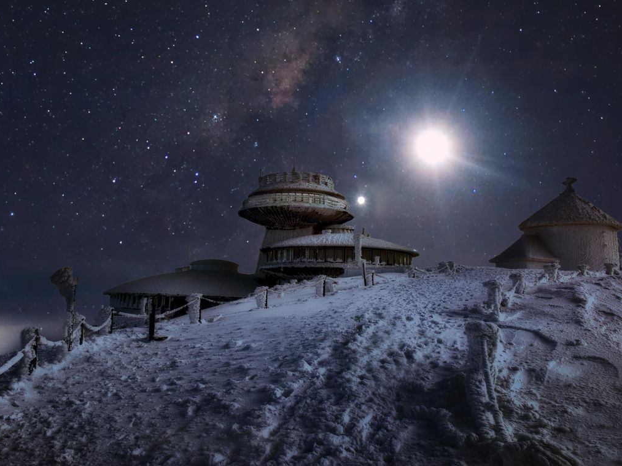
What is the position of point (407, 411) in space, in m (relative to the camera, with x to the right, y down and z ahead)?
(1.45, 2.68, 6.11)

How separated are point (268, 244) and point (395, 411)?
37.7 meters

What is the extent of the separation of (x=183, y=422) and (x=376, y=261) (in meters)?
28.9

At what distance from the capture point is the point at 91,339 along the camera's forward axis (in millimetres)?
11518

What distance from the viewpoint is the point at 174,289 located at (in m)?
38.5

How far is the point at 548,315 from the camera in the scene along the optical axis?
32.8 ft

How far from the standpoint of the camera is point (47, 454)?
5637mm

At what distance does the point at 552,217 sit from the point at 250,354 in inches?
1074

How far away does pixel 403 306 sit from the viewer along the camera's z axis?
40.6 ft

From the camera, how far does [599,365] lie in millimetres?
7018

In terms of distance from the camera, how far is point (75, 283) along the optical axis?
11.0 meters

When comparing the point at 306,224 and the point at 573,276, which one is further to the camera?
the point at 306,224

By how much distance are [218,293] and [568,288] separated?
103ft

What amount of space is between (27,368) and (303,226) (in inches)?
1404

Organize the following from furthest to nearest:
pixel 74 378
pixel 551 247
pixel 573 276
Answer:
pixel 551 247 → pixel 573 276 → pixel 74 378

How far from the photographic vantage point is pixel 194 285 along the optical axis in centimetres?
3873

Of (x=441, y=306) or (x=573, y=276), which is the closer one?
(x=441, y=306)

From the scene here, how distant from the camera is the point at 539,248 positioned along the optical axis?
28.6 meters

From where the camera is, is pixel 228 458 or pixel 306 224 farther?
pixel 306 224

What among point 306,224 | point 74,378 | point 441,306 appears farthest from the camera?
point 306,224

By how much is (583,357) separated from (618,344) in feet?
4.02

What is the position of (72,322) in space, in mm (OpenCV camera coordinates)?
(-6063, 2290, 10409)

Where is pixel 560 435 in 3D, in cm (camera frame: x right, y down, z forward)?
(323, 263, 526)
